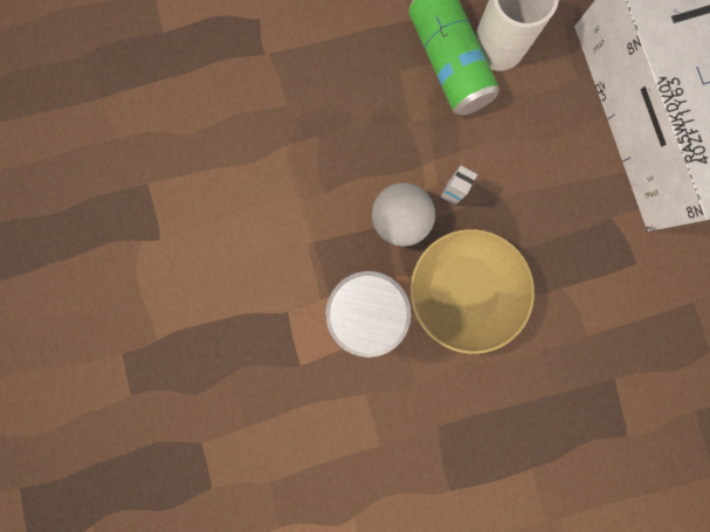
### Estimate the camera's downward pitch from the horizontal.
87°.

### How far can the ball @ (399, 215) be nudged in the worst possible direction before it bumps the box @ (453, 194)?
17 mm.

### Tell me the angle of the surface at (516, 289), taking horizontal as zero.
53°.

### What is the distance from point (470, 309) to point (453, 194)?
129 mm.

